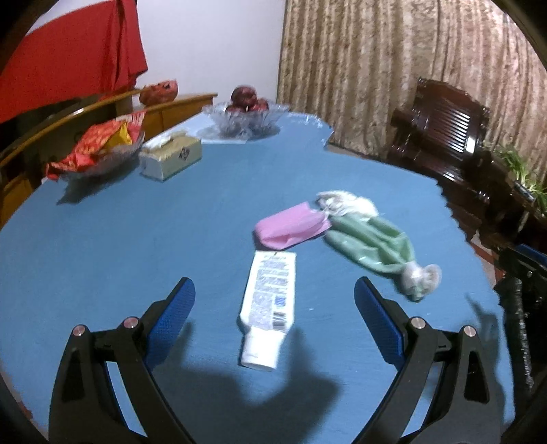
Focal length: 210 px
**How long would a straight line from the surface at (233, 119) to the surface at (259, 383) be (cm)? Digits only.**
57.2

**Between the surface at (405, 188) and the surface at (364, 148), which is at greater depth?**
surface at (364, 148)

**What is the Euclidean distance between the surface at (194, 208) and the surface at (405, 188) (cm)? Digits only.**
41.0

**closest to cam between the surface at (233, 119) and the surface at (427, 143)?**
surface at (233, 119)

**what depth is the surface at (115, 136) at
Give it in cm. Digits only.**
36.4

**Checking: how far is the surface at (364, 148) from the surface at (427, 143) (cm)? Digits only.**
76.3

